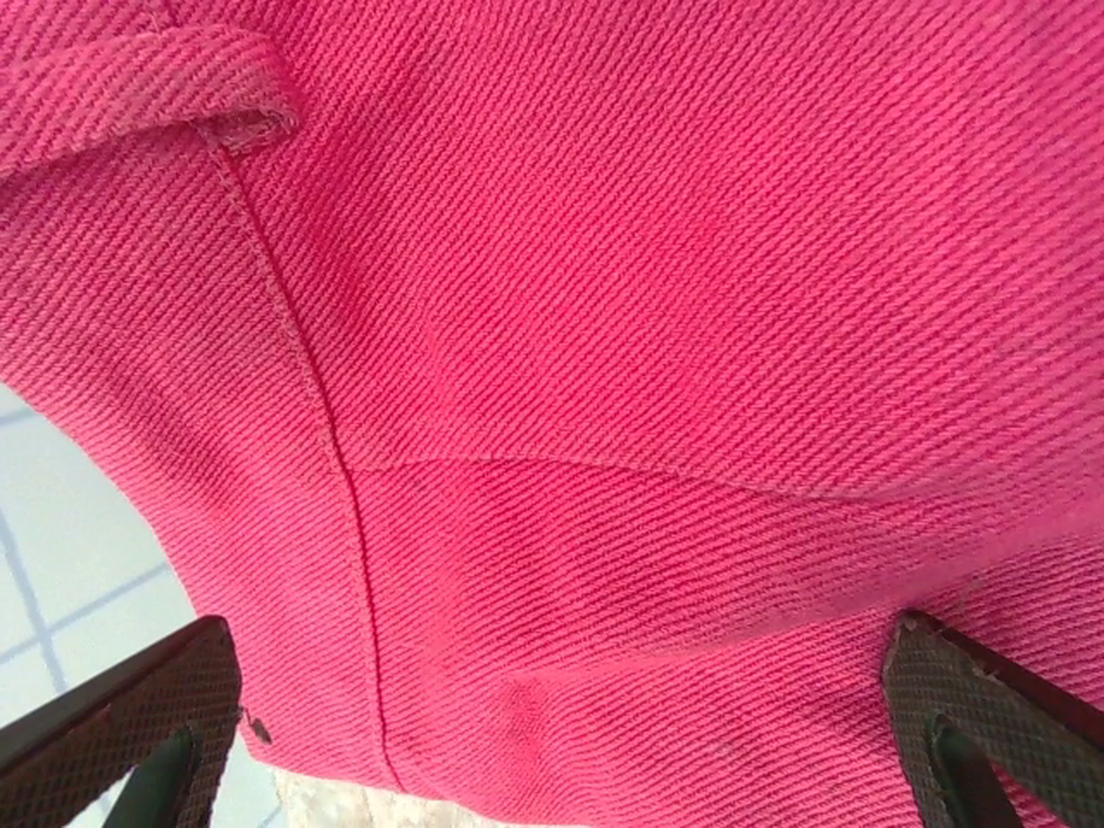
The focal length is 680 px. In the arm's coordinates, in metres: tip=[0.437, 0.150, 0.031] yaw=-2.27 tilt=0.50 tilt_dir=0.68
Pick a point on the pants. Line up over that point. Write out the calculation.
Pants: pixel (656, 345)
Where the gripper would land: (582, 624)
Offset right in the picture: about 0.007 m
Offset up in the picture: about 0.043 m
Picture right, in the arm's axes = (cos(yaw), sin(yaw)) = (cos(-2.27), sin(-2.27)) = (-0.644, -0.765)
Picture up, in the arm's axes = (-sin(yaw), cos(yaw)) = (0.765, -0.644)
Move = offset right * picture right + offset up * picture up = 0.007 * (-0.644, -0.765) + 0.043 * (0.765, -0.644) = (0.028, -0.033) m
New position = tip + move = (0.437, 0.150) + (0.028, -0.033) = (0.465, 0.117) m
Length of the move = sqrt(0.028^2 + (-0.033)^2) = 0.043 m
Already lined up (within 0.02 m)? 0.043 >= 0.02, so no
